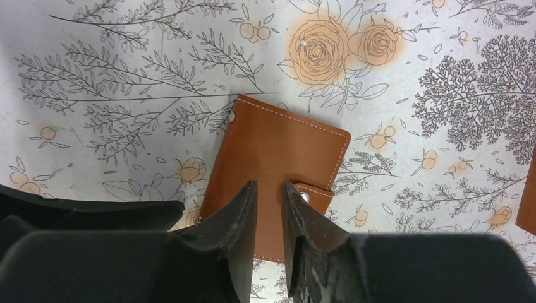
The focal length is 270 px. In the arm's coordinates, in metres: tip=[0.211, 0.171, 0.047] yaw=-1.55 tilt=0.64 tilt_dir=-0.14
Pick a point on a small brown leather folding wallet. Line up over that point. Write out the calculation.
Small brown leather folding wallet: at (280, 148)
Going straight down, the gripper lands at: (263, 169)
Error right in the picture ≈ 0.011 m
Error up in the picture ≈ 0.015 m
Picture right, in the arm's axes = (cos(yaw), sin(yaw)) = (cos(-1.55), sin(-1.55)) = (0.021, -1.000)
Picture up, in the arm's axes = (-sin(yaw), cos(yaw)) = (1.000, 0.021)
Move = error right × picture right + error up × picture up = 0.011 × (0.021, -1.000) + 0.015 × (1.000, 0.021) = (0.015, -0.011) m
Target = tip + move = (0.211, 0.171) + (0.015, -0.011) = (0.226, 0.160) m
Length of the move = √(0.015² + (-0.011)²) = 0.019 m
Lined up before the move (within 0.02 m)? 0.019 < 0.02, so yes
